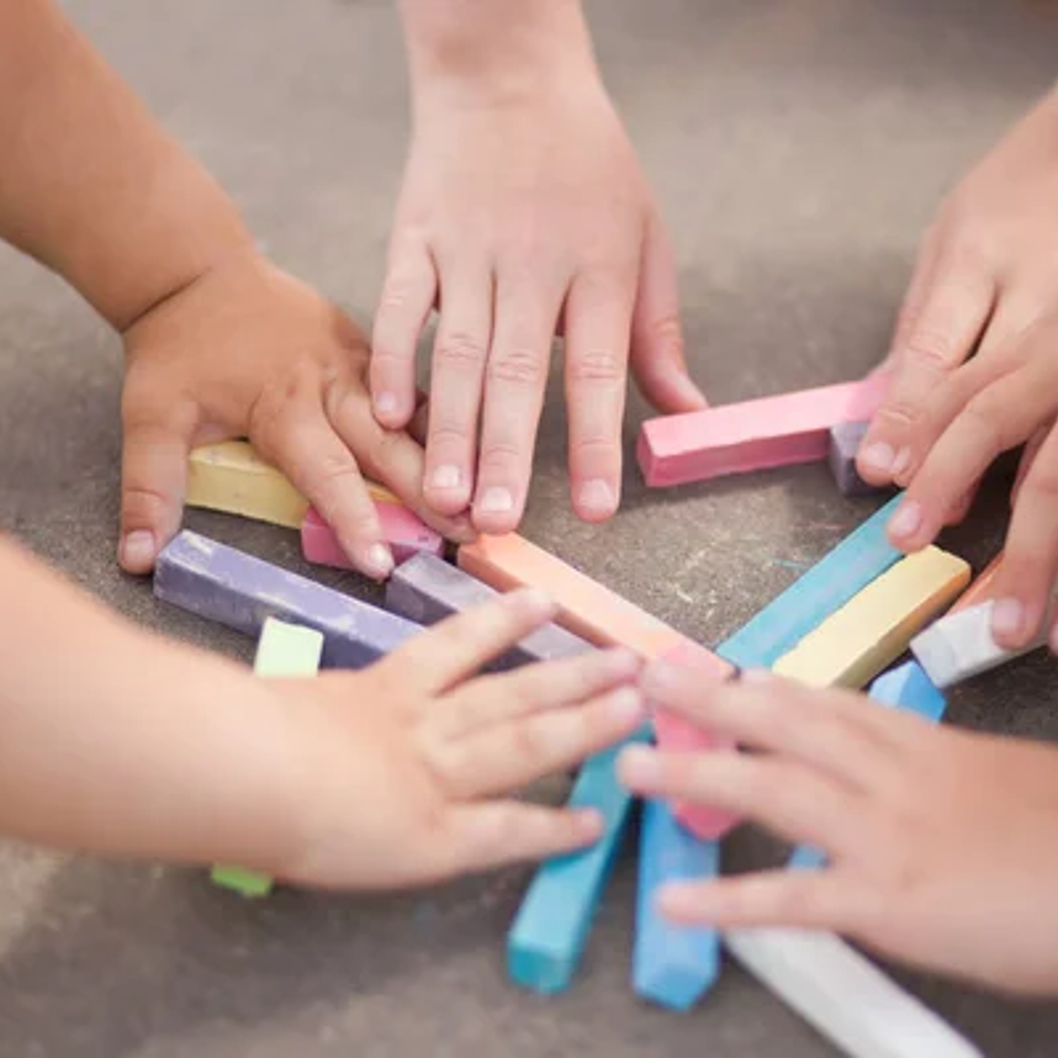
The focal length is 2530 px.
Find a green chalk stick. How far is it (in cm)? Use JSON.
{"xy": [273, 665], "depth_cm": 62.4}
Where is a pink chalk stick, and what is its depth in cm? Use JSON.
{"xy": [752, 432], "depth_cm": 70.3}
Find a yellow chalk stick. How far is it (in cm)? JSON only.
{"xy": [249, 485], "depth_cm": 68.4}
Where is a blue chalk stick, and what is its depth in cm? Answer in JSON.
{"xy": [273, 596], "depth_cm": 64.2}
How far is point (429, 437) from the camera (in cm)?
68.1
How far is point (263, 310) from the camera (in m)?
0.714
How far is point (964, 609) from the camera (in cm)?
64.5
